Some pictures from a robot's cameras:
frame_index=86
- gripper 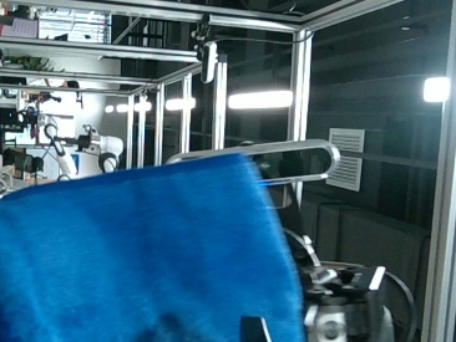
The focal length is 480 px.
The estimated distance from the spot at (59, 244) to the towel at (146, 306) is 3.2 centimeters.
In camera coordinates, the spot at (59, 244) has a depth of 13.1 centimeters.
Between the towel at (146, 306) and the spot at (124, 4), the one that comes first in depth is the towel at (146, 306).
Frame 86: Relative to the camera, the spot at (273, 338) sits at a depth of 15.9 centimeters.
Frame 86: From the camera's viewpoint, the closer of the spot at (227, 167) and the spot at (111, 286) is the spot at (111, 286).
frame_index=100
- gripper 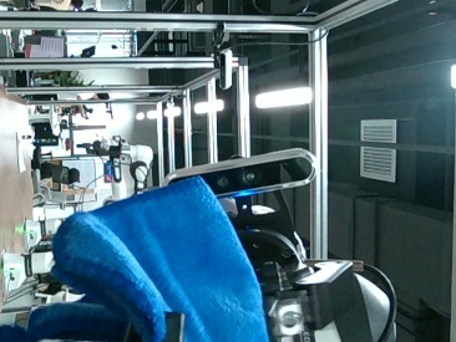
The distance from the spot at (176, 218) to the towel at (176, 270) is 2.2 centimeters.
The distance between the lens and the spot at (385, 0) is 115.0 centimeters.
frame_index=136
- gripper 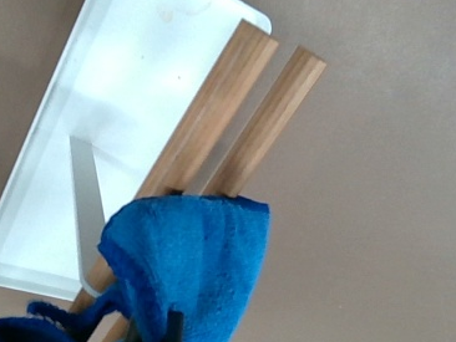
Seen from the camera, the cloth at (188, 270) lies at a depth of 18.3 centimeters.
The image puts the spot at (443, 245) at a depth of 47.6 centimeters.
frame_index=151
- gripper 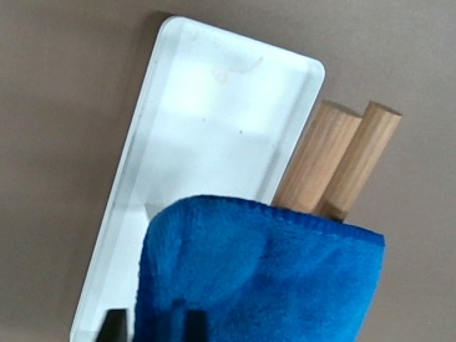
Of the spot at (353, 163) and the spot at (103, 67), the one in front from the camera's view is the spot at (353, 163).
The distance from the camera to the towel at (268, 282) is 17.2 centimeters.
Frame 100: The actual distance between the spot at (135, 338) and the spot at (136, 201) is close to 6.5 centimeters.
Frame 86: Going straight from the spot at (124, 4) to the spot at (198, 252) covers 116.9 centimeters.
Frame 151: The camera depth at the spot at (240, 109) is 30.4 centimeters.
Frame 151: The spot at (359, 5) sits 30.3 centimeters from the camera.
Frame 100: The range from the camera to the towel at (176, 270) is 18.0 centimeters.
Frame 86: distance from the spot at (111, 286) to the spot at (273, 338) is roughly 5.7 centimeters
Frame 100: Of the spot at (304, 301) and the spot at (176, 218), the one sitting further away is the spot at (304, 301).
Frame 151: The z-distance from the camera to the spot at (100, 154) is 28.8 centimeters.
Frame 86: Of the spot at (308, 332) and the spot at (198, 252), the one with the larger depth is the spot at (308, 332).
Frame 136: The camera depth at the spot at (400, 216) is 43.5 centimeters.
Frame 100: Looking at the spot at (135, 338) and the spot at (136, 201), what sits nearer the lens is the spot at (135, 338).
